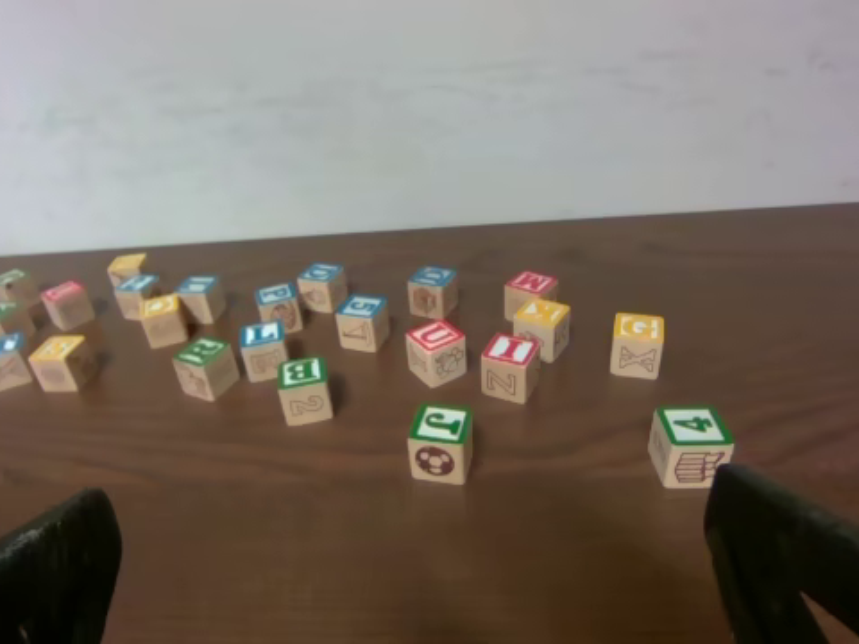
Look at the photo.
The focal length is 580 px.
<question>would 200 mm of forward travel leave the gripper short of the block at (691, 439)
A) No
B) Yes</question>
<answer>A</answer>
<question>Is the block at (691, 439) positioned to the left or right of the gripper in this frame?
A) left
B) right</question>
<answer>B</answer>
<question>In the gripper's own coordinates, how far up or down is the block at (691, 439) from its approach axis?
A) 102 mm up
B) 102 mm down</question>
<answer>B</answer>
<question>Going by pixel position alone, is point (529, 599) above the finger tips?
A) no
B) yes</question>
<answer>A</answer>
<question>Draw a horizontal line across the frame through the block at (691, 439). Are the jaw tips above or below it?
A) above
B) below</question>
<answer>B</answer>
